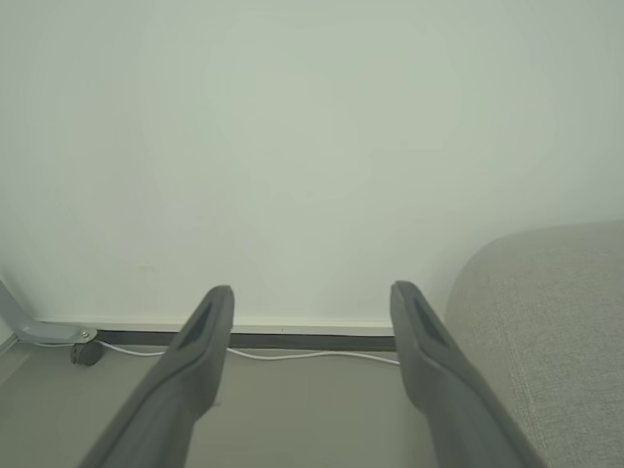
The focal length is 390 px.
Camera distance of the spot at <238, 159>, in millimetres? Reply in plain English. The depth of the spot at <238, 159> is 618 mm.
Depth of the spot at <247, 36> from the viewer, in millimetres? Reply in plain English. The spot at <247, 36> has a depth from the camera of 526 mm.
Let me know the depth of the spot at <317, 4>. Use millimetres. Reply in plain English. Measured from the camera, the spot at <317, 4> is 494 mm away.
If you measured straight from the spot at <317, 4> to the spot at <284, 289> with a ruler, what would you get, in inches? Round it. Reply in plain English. The direct distance between the spot at <317, 4> and the spot at <284, 289> works out to 18 in.
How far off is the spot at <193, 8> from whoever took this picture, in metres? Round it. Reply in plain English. Looking through the camera, the spot at <193, 8> is about 0.52 m away.
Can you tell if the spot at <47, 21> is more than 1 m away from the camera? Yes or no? No
